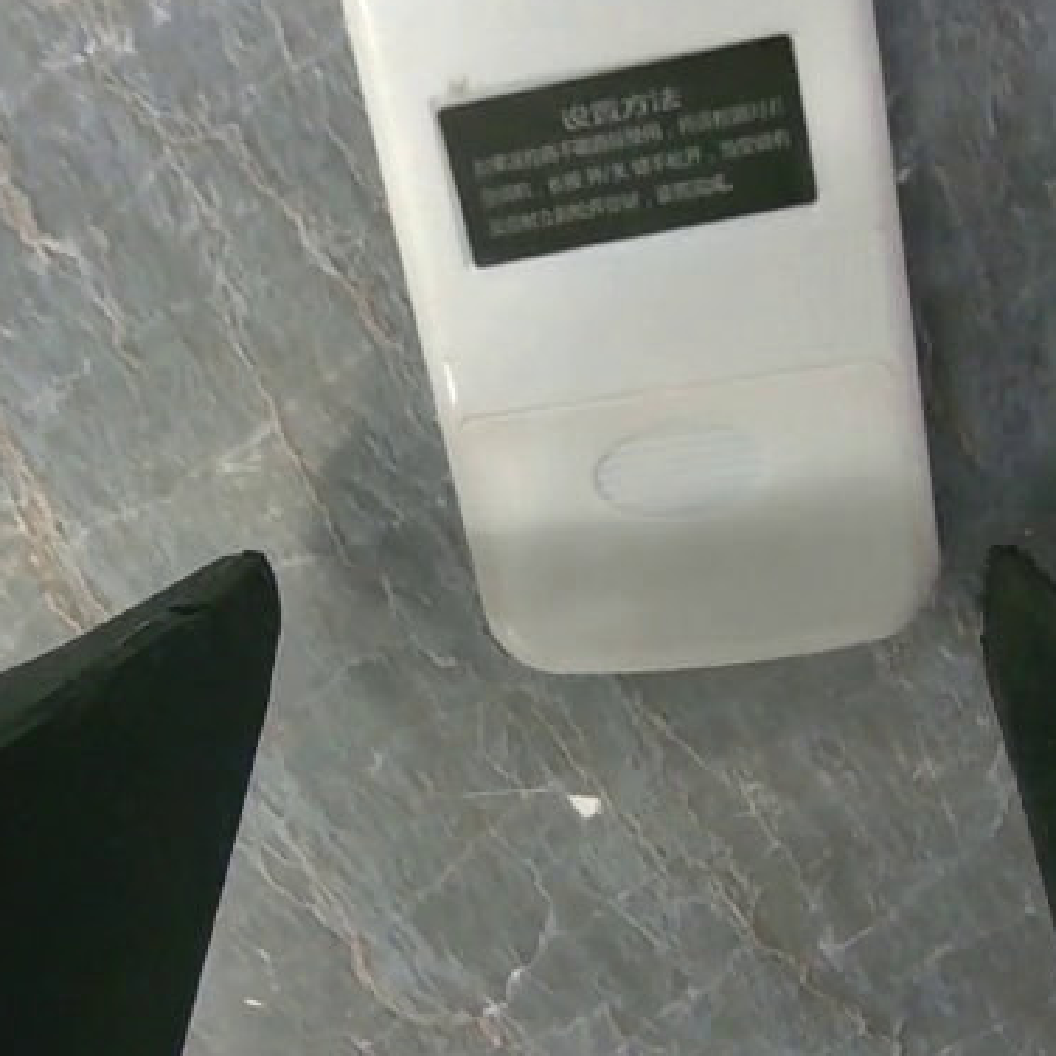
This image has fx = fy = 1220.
The physical length of the dark label at column 647, row 150 comes to roughly 0.036m.
Width-wise, the dark label at column 647, row 150 comes in at 0.016m.
The estimated depth of the dark label at column 647, row 150 from the camera is 0.124m.
